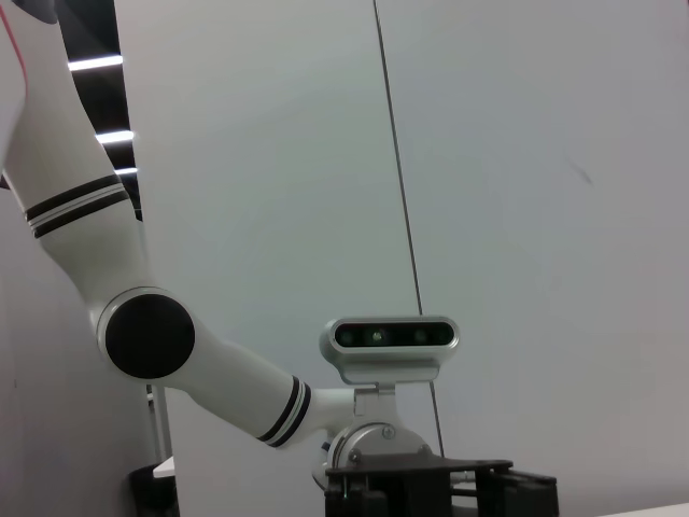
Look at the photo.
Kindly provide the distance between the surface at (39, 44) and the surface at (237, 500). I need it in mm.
Around 595 millimeters.
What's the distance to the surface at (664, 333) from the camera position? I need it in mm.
Around 817 millimeters.
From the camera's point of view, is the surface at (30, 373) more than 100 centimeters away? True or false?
true
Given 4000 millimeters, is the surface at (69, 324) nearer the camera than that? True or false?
true
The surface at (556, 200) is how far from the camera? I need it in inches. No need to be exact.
Maybe 33 inches.
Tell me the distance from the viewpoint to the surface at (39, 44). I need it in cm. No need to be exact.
Approximately 42 centimeters.
